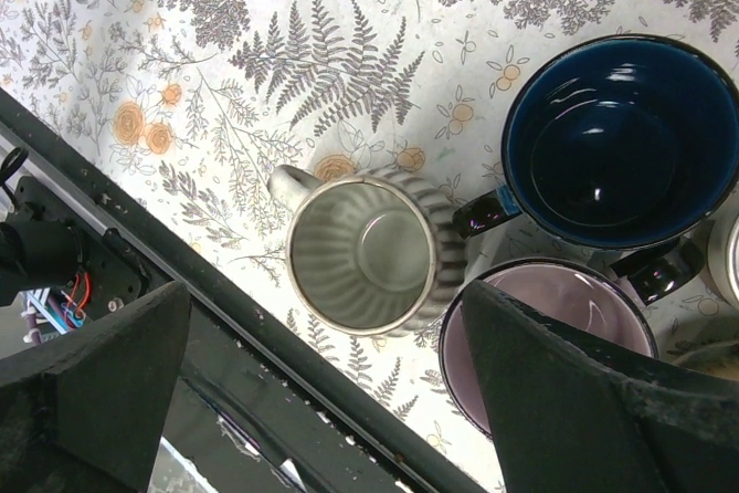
Question: Rotate the picture so its left edge becomes the top. Is the blue cup now below or above the ribbed grey mug?
Answer: below

Question: If a tool must reach the ribbed grey mug from the side facing the blue cup, is that left or right, from the camera's view?
Answer: right

